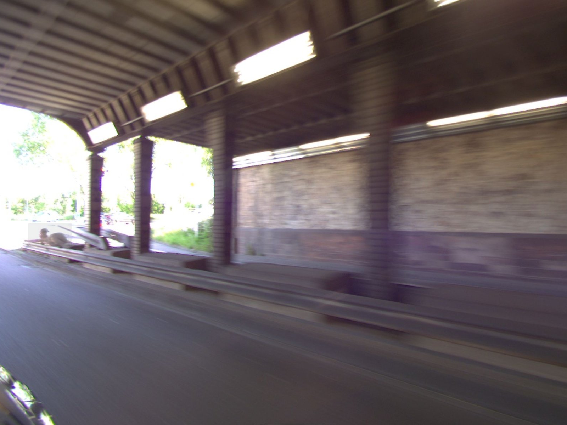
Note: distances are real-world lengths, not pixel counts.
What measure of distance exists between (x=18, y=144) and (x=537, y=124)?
79.0 meters

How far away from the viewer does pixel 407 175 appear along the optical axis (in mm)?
10724

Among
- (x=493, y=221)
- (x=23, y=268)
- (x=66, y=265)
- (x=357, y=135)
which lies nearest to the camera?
(x=357, y=135)

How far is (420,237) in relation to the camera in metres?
10.3

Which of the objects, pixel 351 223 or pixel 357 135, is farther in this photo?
pixel 351 223

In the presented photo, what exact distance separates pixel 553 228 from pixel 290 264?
8245mm

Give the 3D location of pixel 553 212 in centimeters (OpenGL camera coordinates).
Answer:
(643, 0, -818)

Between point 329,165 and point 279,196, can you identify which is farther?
point 279,196

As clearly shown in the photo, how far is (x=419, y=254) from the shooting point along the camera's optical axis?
10.2 meters

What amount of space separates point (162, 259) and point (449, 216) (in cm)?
771

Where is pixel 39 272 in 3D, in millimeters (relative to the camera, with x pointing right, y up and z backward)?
(-8022, -1912, -11996)

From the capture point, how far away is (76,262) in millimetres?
10928

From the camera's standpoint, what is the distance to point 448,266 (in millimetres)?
9708

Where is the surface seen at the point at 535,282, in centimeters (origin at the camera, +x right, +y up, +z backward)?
(609, -165, -830)

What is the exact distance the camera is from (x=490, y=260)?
29.4ft

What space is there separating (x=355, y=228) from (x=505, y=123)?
5.29 meters

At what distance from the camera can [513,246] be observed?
859 cm

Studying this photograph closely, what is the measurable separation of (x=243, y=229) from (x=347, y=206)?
18.3 feet

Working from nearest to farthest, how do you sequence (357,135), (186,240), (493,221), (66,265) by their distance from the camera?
(357,135) < (493,221) < (66,265) < (186,240)

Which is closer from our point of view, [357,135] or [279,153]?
[357,135]

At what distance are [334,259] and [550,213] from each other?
6.33m

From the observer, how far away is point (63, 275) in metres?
10.5

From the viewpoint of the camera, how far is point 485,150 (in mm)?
9192
